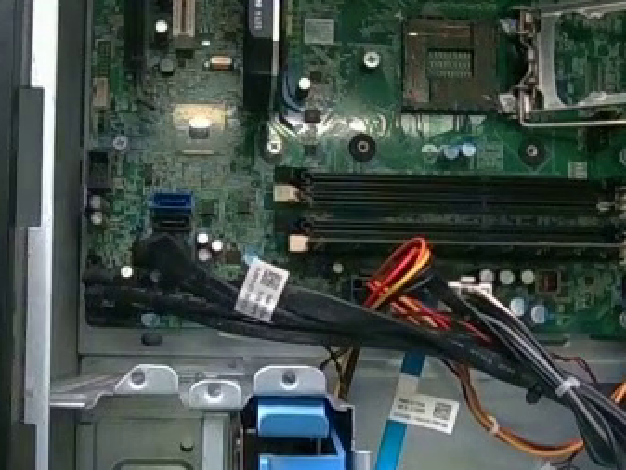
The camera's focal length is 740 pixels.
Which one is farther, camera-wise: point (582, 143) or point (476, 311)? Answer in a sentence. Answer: Looking at point (582, 143) and point (476, 311), the one further back is point (582, 143).
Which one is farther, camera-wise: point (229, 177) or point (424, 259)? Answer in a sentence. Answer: Looking at point (229, 177) and point (424, 259), the one further back is point (229, 177).
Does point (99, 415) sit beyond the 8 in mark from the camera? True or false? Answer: True
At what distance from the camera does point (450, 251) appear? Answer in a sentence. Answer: The range from the camera to point (450, 251) is 12.7 in.
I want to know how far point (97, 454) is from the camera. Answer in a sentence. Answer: The distance between the lens and point (97, 454) is 12.4 in.
